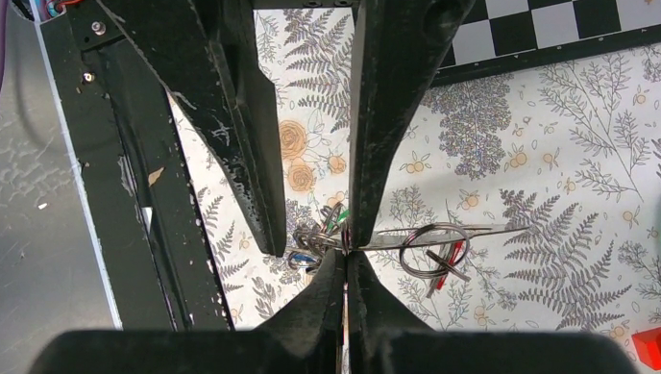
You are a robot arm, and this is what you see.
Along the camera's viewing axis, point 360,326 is 78 mm out.
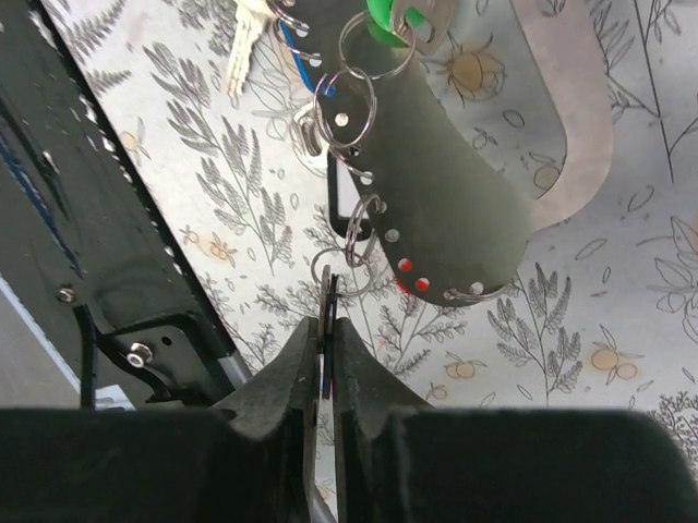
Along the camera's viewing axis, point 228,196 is 213 mm out.
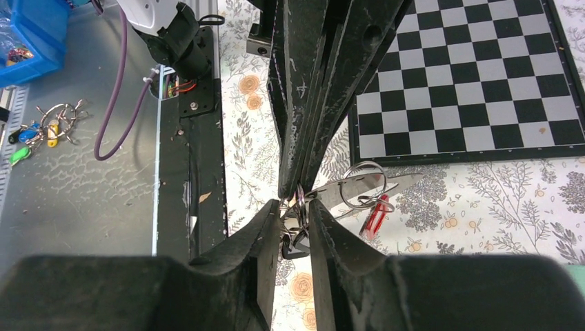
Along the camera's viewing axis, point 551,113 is 400 mm out.
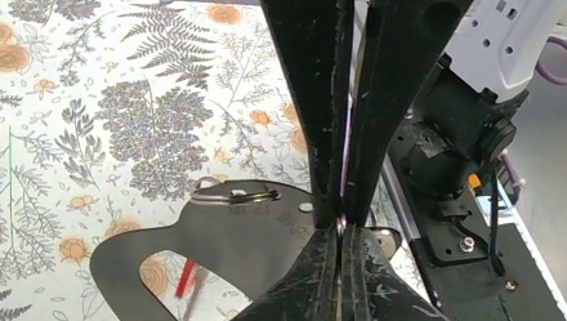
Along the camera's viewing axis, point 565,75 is 732 mm out.
